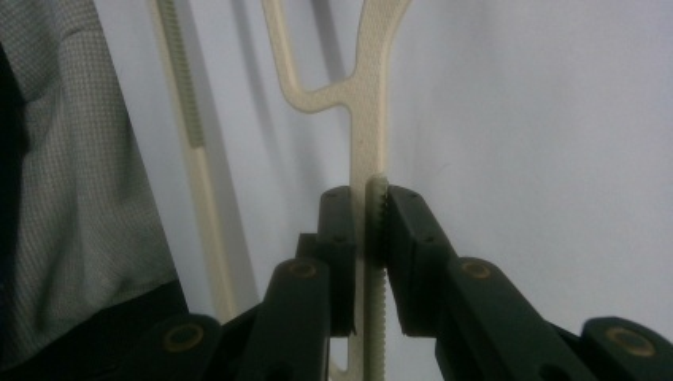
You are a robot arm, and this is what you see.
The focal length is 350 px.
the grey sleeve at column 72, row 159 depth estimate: 20.0 cm
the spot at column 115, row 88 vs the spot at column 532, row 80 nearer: the spot at column 532, row 80
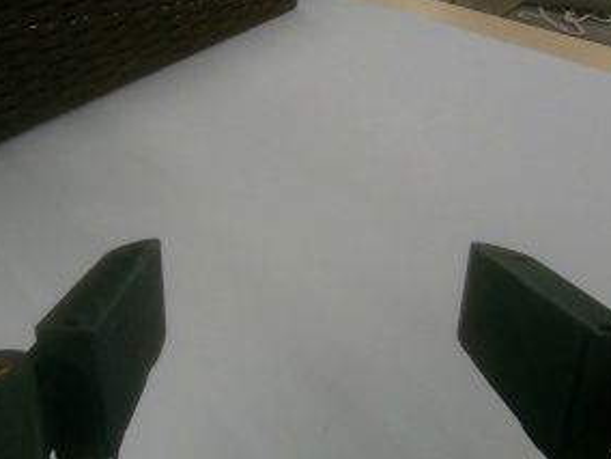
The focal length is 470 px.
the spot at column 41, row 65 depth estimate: 33.8 cm
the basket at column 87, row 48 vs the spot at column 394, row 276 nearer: the spot at column 394, row 276
